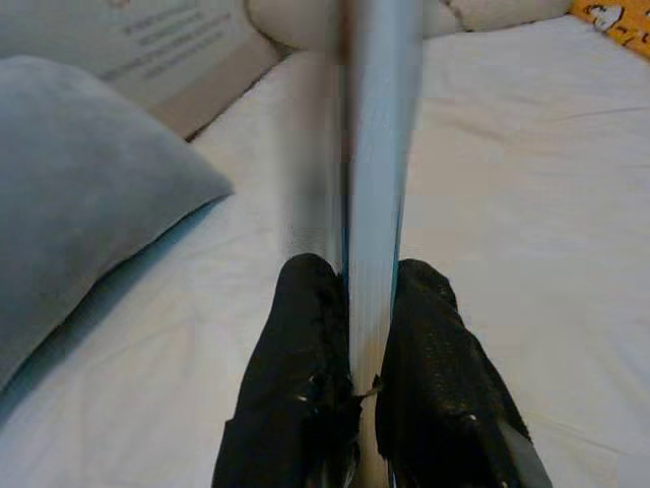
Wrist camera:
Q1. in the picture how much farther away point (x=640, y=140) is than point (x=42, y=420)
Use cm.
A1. approximately 18.0 cm

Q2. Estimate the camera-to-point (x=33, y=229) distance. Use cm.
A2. approximately 30.2 cm

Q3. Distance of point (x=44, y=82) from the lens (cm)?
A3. approximately 35.9 cm

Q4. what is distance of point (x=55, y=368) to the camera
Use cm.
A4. approximately 32.4 cm

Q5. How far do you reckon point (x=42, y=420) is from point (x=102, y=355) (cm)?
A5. approximately 5.5 cm

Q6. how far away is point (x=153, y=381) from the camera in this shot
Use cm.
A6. approximately 30.1 cm

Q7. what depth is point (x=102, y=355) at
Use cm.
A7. approximately 32.7 cm

